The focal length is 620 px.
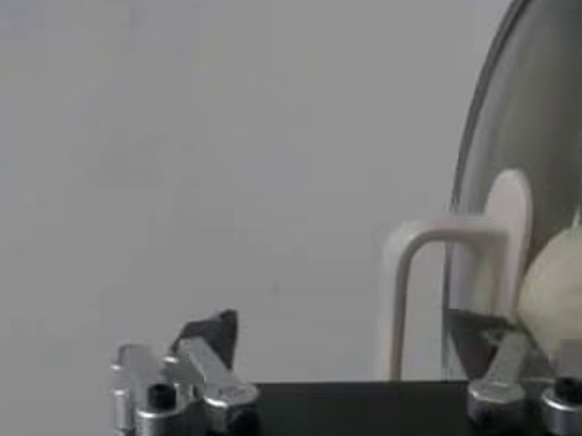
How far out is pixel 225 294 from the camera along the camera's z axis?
549 mm

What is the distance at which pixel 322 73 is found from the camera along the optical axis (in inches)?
20.59

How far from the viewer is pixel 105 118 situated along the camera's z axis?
1.732 ft

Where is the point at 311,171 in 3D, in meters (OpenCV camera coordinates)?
(0.018, -0.041, 0.534)

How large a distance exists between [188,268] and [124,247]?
58 mm

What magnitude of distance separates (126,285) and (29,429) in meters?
0.160

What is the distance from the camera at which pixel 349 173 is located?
0.534m

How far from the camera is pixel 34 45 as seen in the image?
20.51 inches

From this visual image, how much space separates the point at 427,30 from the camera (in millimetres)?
519

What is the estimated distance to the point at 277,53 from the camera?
521 mm

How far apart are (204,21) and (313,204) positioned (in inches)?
7.17

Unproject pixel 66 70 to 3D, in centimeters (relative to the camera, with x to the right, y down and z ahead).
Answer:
(-19.1, -12.6, 52.3)

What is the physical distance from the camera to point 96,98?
526 millimetres

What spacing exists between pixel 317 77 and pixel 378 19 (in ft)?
0.239

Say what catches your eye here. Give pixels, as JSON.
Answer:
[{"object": "handle", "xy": [506, 223]}, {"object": "cover", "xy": [552, 94]}]

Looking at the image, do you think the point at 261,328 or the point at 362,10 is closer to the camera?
the point at 362,10
